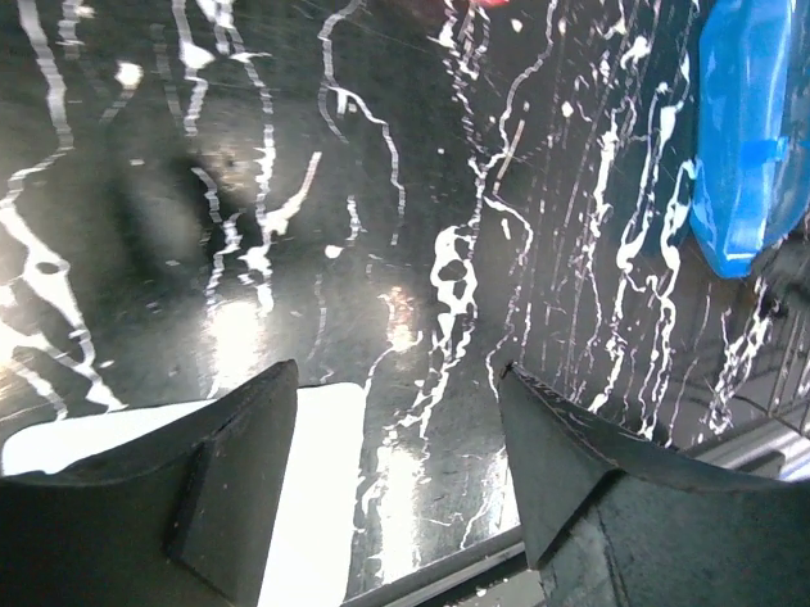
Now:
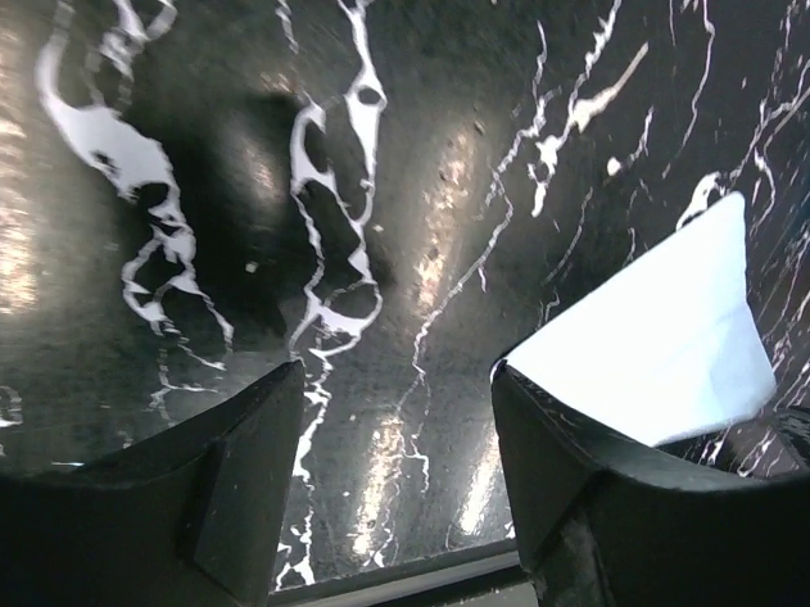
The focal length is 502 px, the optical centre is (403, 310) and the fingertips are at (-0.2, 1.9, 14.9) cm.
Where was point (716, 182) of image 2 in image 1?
[457, 234]
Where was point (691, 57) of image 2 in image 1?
[370, 146]
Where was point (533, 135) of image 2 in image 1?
[233, 251]
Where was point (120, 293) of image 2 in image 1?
out of view
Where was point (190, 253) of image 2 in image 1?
out of view
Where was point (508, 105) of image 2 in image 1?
[195, 237]
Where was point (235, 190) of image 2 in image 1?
out of view
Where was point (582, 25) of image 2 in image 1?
[240, 158]
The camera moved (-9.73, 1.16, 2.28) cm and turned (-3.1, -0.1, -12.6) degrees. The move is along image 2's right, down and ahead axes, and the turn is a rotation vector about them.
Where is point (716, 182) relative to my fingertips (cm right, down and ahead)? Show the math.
Same point in image 1: (457, 234)
Lens distortion: small
Without the rotation = (457, 234) rotated by (3.1, 0.1, 12.6) degrees = (477, 220)
Disparity in x = 477 - 716 = -239 px
Pixels from centre = 477 - 403 = 74 px
Depth = (focal length * move right - pixels from centre * move ahead) / disparity = (502 * (-9.73) - 74 * 2.28) / (-239) = (-4884.46 - 168.72) / (-239) = -5053.18 / (-239) = 21.1 cm
Right of the camera = (x - centre x) * depth / focal length = (716 - 403) * 21.1 / 502 = 13.2 cm
Down from the camera = (y - centre y) * depth / focal length = (182 - 310) * 21.1 / 502 = -5.4 cm
Offset = (right, down, depth) - fingertips = (13.2, -5.4, 21.1) - (-0.2, 1.9, 14.9) = (13.4, -7.3, 6.2) cm
Between the fingers? no
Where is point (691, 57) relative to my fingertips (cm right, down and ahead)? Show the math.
Same point in image 1: (370, 146)
Lens distortion: small
Without the rotation = (370, 146) rotated by (3.1, 0.1, 12.6) degrees = (411, 112)
Disparity in x = 411 - 691 = -280 px
Pixels from centre = 411 - 403 = 8 px
Depth = (focal length * move right - pixels from centre * move ahead) / disparity = (502 * (-9.73) - 8 * 2.28) / (-280) = (-4884.46 - 18.24) / (-280) = -4902.7 / (-280) = 17.5 cm
Right of the camera: about 10.2 cm
Down from the camera: about -9.0 cm
Offset = (right, down, depth) - fingertips = (10.2, -9.0, 17.5) - (-0.2, 1.9, 14.9) = (10.4, -10.9, 2.6) cm
Between the fingers? no
